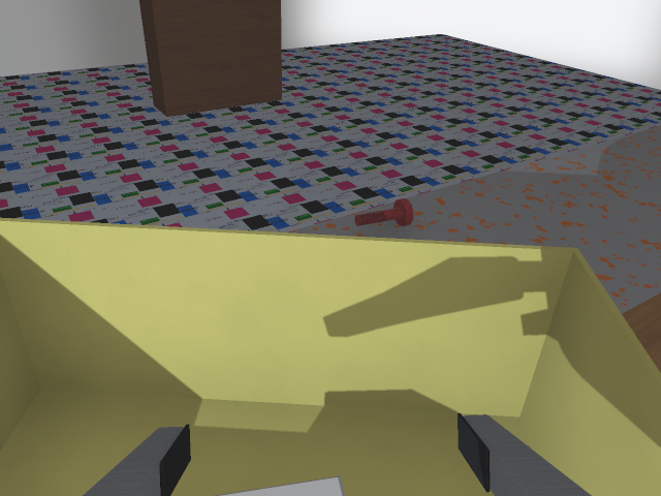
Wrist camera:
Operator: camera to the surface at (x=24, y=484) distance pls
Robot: The estimated depth of the surface at (x=24, y=484) from the camera is 198 mm.
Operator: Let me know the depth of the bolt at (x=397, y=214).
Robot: Relative to the camera, the bolt at (x=397, y=214) sits at a depth of 372 mm.
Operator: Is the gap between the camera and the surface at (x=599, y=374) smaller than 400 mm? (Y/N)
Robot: Y
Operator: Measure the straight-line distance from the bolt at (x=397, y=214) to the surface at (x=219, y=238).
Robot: In the real scene, the bolt at (x=397, y=214) and the surface at (x=219, y=238) are separated by 201 mm, point to point.
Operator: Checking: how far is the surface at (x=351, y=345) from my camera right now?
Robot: The distance between the camera and the surface at (x=351, y=345) comes out to 216 mm.
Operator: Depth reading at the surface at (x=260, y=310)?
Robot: In camera coordinates, the surface at (x=260, y=310) has a depth of 209 mm.
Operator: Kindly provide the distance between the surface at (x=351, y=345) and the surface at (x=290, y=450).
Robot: The estimated distance from the surface at (x=290, y=450) to the surface at (x=351, y=345) is 48 mm.
